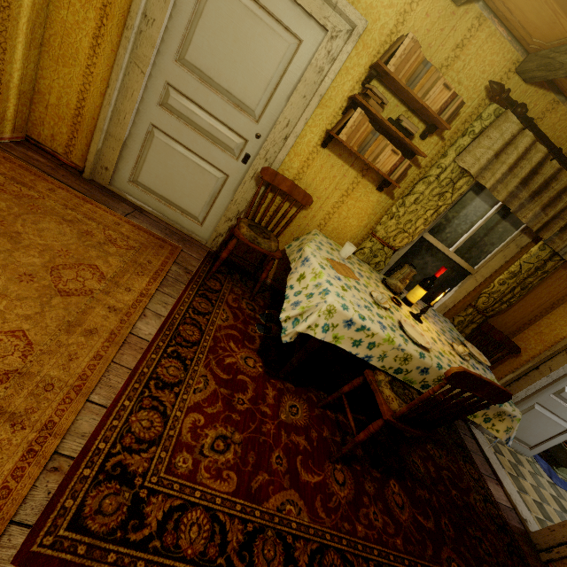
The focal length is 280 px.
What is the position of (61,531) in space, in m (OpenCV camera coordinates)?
(-0.80, 0.89, 1.02)

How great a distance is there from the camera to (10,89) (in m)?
2.24

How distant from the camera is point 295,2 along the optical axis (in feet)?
7.05

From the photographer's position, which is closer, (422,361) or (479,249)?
(422,361)

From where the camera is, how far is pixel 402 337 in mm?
1981

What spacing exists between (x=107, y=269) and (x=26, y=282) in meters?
0.48

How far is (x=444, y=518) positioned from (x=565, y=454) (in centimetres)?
339

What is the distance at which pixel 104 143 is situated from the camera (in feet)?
8.63

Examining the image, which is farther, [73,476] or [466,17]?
[466,17]

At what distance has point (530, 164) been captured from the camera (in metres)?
2.43

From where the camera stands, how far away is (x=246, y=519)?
1.39 meters

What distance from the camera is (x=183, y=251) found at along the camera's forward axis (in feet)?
9.20

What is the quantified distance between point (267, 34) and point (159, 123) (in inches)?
46.3

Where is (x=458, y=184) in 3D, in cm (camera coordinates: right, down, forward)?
(158, -89, 256)

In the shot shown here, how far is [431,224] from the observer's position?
2934mm

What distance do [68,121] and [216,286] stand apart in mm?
1977

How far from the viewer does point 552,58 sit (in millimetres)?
1972

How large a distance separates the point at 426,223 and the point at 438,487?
7.68ft

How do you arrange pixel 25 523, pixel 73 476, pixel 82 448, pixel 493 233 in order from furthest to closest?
pixel 493 233 > pixel 82 448 > pixel 73 476 > pixel 25 523

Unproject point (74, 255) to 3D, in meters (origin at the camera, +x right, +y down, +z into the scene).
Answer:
(-1.44, -0.19, 1.96)

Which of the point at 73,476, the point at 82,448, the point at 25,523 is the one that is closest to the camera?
the point at 25,523

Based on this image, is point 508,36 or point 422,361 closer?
point 422,361

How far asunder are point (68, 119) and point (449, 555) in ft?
15.0
